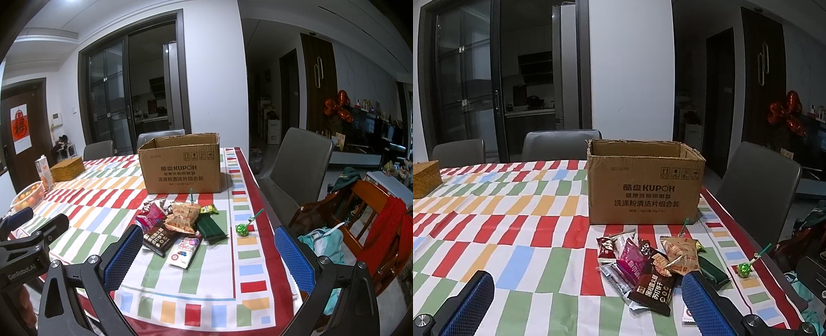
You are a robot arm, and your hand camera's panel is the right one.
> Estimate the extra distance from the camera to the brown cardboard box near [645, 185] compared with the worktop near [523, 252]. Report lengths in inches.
2.9
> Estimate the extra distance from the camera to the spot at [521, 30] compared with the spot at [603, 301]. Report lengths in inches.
110.7
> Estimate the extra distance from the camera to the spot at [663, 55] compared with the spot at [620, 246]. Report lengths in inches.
43.6
